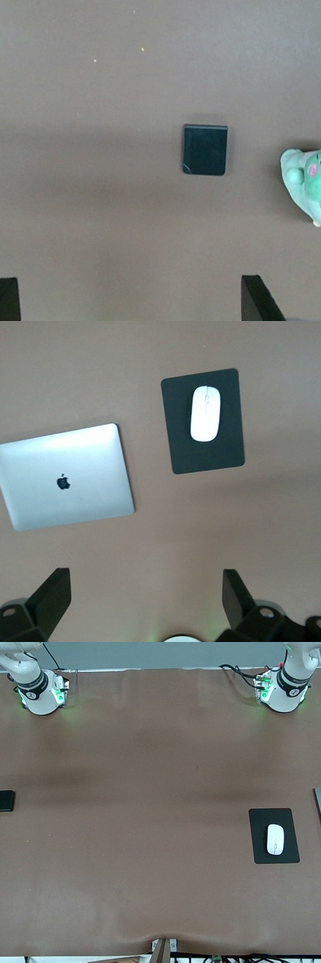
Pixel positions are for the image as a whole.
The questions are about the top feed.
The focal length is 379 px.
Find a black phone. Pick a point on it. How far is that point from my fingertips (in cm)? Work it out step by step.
Where the fingertips would meet: pixel (130, 283), depth ~ 16.4 cm
Black phone: pixel (205, 149), depth ~ 62.9 cm
Ahead = object depth - fingertip depth = 62.9 - 16.4 = 46.5 cm
Right of the fingertips ~ 9.4 cm
Down from the fingertips ~ -5.3 cm
Straight-line distance = sqrt(ahead**2 + right**2 + down**2) = sqrt(46.5**2 + 9.4**2 + (-5.3)**2) = 47.7 cm
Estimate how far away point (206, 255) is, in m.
0.67
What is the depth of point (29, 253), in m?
0.72
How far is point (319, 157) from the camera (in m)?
0.48
